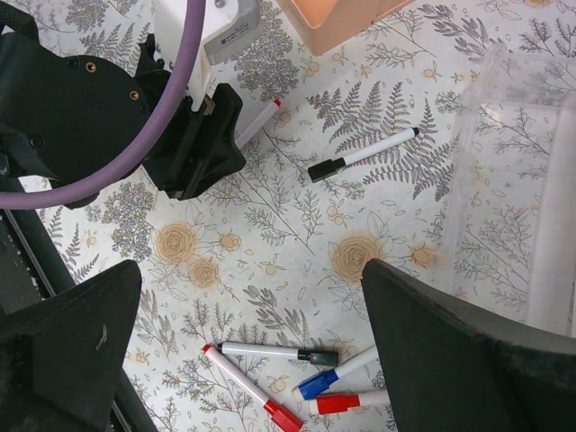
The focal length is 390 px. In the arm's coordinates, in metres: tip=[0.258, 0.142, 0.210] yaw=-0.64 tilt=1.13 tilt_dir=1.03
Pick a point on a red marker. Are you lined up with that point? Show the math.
Red marker: at (329, 404)
Going straight down, the gripper lands at: (302, 295)
Offset right in the image ≈ 0.020 m
Offset up in the image ≈ -0.087 m
Image right, in the arm's axes = (cos(yaw), sin(yaw)) = (cos(-0.64), sin(-0.64)) = (0.802, -0.597)
Image up, in the arm's axes = (-sin(yaw), cos(yaw)) = (0.597, 0.802)
Move = offset right * image right + offset up * image up = 0.020 * (0.802, -0.597) + (-0.087) * (0.597, 0.802) = (-0.036, -0.082) m
New position = tip + move = (0.258, 0.142) + (-0.036, -0.082) = (0.222, 0.060) m
Length of the move = sqrt((-0.036)^2 + (-0.082)^2) = 0.090 m
Lined up (within 0.02 m)? 0.090 >= 0.02, so no
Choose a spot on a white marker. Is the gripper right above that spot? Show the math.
White marker: at (327, 168)
Going straight down, the gripper lands at: (302, 295)
Offset right in the image ≈ 0.028 m
Offset up in the image ≈ 0.112 m
Image right, in the arm's axes = (cos(yaw), sin(yaw)) = (cos(-0.64), sin(-0.64)) = (0.802, -0.597)
Image up, in the arm's axes = (-sin(yaw), cos(yaw)) = (0.597, 0.802)
Move = offset right * image right + offset up * image up = 0.028 * (0.802, -0.597) + 0.112 * (0.597, 0.802) = (0.089, 0.073) m
New position = tip + move = (0.258, 0.142) + (0.089, 0.073) = (0.347, 0.215) m
Length of the move = sqrt(0.089^2 + 0.073^2) = 0.115 m
Lined up (within 0.02 m)? 0.115 >= 0.02, so no
